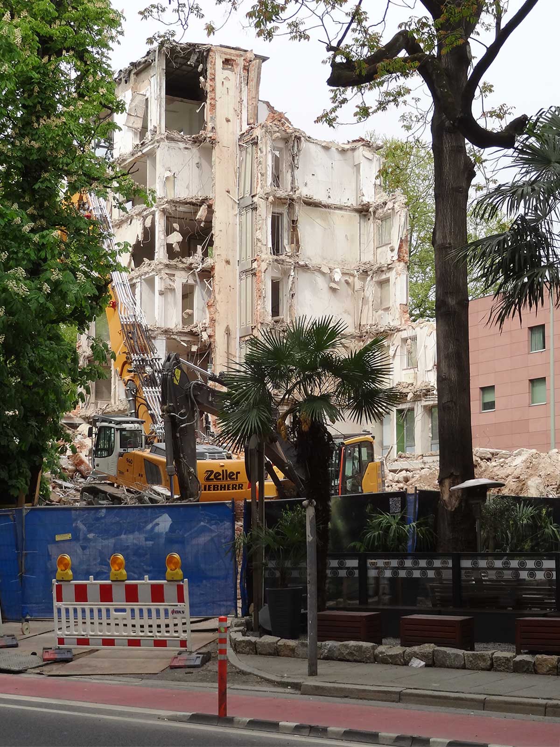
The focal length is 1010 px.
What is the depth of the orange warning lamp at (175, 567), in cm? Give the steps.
Edge pixels: (174, 552), (174, 581)
Actual size ≈ 37.9 cm
Apparent size = 581 - 552 = 29 px
Distance from the camera = focal length × actual size / apparent size = 1010 × 37.9 / 29 = 1320.0 cm
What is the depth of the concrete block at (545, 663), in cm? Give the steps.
Edge pixels: (534, 663), (559, 663)
Actual size ≈ 27.6 cm
Apparent size = 559 - 534 = 25 px
Distance from the camera = focal length × actual size / apparent size = 1010 × 27.6 / 25 = 1115.0 cm
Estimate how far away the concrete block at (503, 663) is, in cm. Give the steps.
Edge pixels: (492, 657), (514, 657)
Actual size ≈ 24.8 cm
Apparent size = 514 - 492 = 22 px
Distance from the camera = focal length × actual size / apparent size = 1010 × 24.8 / 22 = 1138.5 cm
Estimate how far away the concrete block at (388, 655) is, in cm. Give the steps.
Edge pixels: (374, 654), (404, 656)
Actual size ≈ 35.7 cm
Apparent size = √((404 - 374)² + (656 - 654)²) = 30 px
Distance from the camera = focal length × actual size / apparent size = 1010 × 35.7 / 30 = 1201.9 cm
